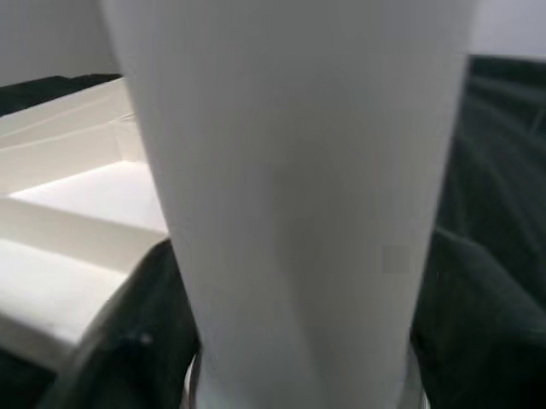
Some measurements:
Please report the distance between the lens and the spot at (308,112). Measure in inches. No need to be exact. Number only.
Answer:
2
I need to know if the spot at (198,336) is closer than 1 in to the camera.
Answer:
no
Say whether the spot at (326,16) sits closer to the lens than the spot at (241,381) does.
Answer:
yes
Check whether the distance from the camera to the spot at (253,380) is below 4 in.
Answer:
yes
